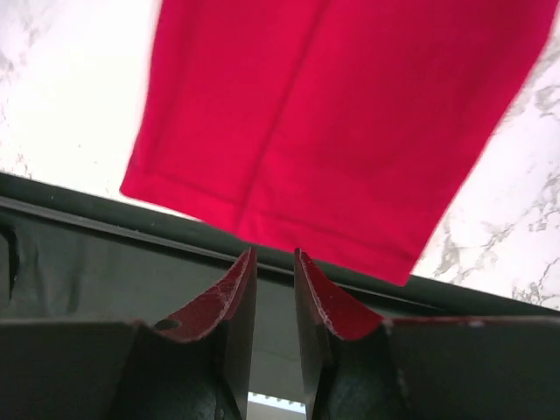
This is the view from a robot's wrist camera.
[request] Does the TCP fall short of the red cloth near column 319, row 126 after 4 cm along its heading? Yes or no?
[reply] yes
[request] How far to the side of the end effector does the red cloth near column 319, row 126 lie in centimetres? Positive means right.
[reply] 2.8
